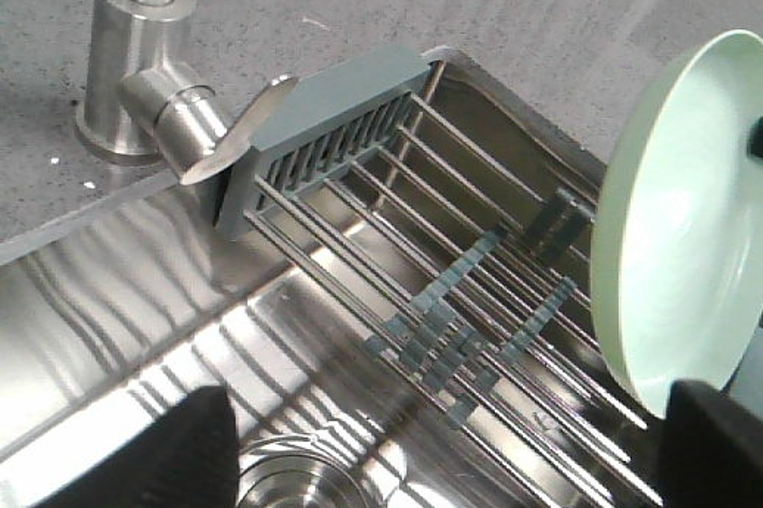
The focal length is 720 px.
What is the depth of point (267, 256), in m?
0.54
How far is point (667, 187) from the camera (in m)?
0.37
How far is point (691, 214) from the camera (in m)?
0.39
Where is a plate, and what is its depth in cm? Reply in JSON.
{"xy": [688, 228], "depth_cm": 38.6}
